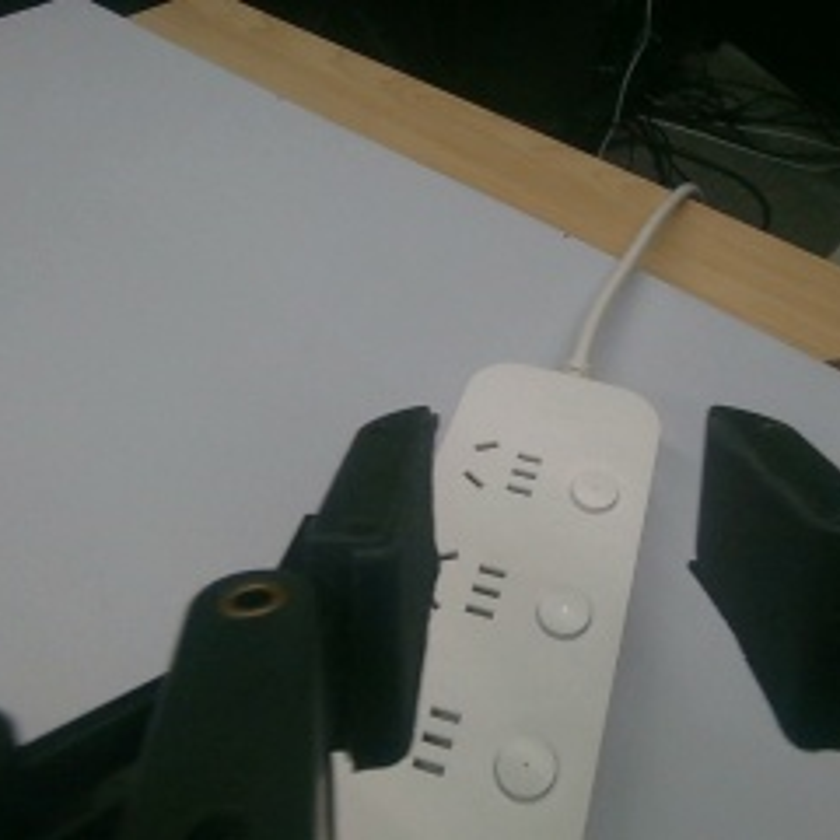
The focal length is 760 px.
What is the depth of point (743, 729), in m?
0.220
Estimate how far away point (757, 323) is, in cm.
35.6
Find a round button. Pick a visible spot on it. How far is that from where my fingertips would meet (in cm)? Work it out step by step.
Where the fingertips would meet: pixel (545, 463), depth ≈ 11.2 cm
Round button: pixel (526, 757), depth ≈ 18.0 cm
Forward = object depth - fingertip depth = 18.0 - 11.2 = 6.8 cm
Right of the fingertips ≈ 0.1 cm
Down from the fingertips ≈ 7.4 cm
Total distance = sqrt(forward^2 + right^2 + down^2) = sqrt(6.8^2 + 0.1^2 + 7.4^2) = 10.1 cm
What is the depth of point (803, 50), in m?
1.402
